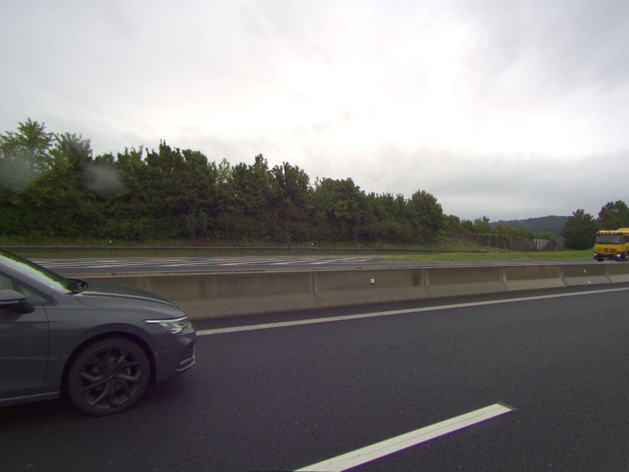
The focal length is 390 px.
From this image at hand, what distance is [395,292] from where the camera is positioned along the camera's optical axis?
9699mm

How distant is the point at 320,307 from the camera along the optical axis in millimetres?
8287

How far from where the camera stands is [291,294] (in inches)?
318

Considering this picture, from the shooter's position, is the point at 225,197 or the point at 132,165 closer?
the point at 132,165

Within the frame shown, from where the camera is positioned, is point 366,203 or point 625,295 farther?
point 366,203

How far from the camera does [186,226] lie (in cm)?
4083

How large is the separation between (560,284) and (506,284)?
129 inches

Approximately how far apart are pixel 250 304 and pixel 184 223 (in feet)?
122

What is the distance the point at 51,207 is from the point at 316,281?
35.3 m

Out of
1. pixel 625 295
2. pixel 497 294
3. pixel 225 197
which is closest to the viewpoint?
pixel 497 294

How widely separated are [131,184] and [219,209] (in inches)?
427

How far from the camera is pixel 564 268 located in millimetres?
14675

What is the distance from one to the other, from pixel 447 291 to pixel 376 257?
2120 cm

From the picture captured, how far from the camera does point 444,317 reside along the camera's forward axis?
7.72 m

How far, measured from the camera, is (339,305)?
343 inches

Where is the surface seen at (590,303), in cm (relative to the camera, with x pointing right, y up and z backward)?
(685, -160, -1001)

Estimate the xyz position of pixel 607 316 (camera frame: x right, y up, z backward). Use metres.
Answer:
(6.00, -1.58, -8.30)

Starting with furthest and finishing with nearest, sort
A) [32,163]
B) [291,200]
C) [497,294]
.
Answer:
[291,200] → [32,163] → [497,294]

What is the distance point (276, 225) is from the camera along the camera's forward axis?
164 feet

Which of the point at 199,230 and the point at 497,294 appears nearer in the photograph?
the point at 497,294

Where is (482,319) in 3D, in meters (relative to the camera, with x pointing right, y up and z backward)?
(3.12, -1.50, -7.37)

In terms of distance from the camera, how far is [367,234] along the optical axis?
212 ft

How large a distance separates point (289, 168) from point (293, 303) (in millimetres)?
49081
